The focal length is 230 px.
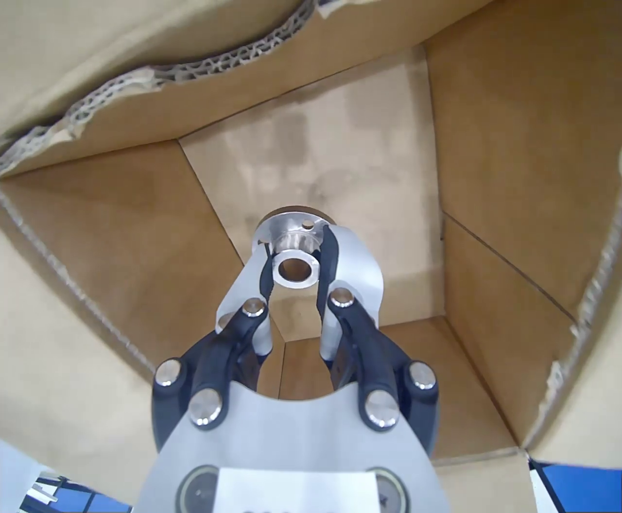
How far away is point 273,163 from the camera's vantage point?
0.212m

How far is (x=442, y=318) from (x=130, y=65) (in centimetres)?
34.9

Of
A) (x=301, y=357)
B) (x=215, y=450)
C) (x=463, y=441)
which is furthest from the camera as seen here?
(x=301, y=357)

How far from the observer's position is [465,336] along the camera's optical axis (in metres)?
0.235

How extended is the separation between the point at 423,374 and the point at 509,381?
176mm

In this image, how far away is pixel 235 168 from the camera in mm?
217

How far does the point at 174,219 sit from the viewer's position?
0.611 feet

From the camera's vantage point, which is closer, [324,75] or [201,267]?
[324,75]

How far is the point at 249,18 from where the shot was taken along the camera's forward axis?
0.201 feet

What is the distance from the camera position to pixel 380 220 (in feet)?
0.761

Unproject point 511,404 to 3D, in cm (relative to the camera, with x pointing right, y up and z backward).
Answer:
(16.9, -12.4, -16.6)

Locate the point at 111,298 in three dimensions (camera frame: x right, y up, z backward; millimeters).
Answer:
(-105, -27, -125)

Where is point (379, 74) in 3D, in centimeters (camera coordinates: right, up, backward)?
(6.2, 13.6, -17.2)

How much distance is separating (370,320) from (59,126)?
0.409ft

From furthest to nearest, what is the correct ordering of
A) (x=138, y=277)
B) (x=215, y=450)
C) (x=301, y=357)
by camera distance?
(x=301, y=357) → (x=138, y=277) → (x=215, y=450)

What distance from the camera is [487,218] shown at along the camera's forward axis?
154 millimetres

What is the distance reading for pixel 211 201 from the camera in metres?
0.236

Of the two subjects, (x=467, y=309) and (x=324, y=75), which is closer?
(x=324, y=75)

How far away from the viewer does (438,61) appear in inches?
6.11

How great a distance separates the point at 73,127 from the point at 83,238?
0.224ft

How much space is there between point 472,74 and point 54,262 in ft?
0.811

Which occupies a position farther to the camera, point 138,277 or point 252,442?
point 138,277

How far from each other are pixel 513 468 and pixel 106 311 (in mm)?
314
